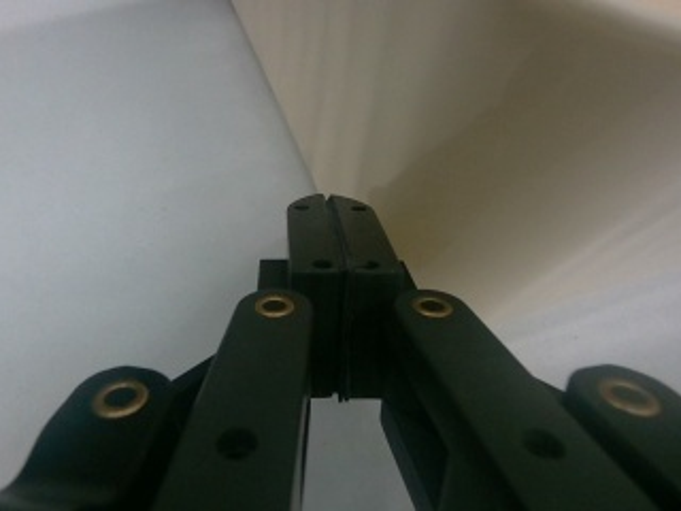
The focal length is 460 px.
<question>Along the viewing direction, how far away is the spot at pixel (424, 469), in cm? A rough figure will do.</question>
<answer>7 centimeters</answer>
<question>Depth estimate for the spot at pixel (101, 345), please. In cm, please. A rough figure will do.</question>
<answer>11 centimeters</answer>
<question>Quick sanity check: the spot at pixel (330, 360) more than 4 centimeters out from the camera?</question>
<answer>Yes</answer>
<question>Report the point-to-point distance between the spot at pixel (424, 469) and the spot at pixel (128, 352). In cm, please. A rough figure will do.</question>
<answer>8 centimeters</answer>
